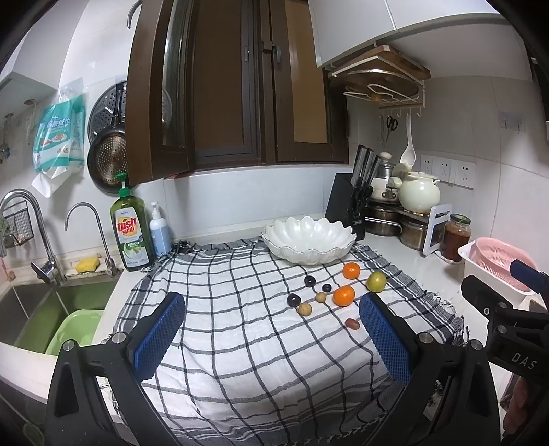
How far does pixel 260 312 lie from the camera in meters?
0.403

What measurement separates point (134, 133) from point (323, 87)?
80.9cm

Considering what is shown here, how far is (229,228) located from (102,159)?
507 millimetres

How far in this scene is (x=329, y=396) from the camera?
236 mm

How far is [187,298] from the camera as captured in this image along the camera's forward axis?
1.454 feet

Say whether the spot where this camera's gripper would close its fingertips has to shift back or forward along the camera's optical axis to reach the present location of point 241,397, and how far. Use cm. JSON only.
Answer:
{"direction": "forward", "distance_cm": 9.3}

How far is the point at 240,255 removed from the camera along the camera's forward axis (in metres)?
0.648

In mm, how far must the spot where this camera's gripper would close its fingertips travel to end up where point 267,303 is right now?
321

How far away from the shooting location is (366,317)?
10.1 cm

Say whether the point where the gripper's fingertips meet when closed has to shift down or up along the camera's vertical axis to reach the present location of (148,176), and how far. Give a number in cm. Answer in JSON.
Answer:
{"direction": "up", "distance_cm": 14.7}

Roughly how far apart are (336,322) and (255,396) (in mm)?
206

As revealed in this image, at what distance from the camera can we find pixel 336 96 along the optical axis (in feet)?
2.532

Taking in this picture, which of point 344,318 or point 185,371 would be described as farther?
point 344,318

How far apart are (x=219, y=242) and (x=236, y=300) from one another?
324mm

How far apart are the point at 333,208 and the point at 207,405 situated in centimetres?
70.1

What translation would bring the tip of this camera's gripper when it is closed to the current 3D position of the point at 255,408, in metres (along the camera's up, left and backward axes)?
(-0.200, 0.022, -0.081)

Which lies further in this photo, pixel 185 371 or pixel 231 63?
pixel 231 63

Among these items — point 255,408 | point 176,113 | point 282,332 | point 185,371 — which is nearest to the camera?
point 255,408

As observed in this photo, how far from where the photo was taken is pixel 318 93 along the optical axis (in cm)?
76.6

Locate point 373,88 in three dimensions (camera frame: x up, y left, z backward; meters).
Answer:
(0.457, -0.319, -0.493)

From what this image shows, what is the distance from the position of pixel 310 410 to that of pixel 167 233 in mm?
611

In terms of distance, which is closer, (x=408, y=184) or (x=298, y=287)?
(x=298, y=287)

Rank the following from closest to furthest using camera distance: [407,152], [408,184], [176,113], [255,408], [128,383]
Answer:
[128,383]
[255,408]
[176,113]
[408,184]
[407,152]

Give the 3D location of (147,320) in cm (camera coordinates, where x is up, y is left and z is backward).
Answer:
(-4.0, 5.7, -7.8)

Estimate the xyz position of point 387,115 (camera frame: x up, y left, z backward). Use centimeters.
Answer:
(48.0, -46.8, -66.8)

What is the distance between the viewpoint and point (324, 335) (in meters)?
0.335

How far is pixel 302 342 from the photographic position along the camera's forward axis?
324 millimetres
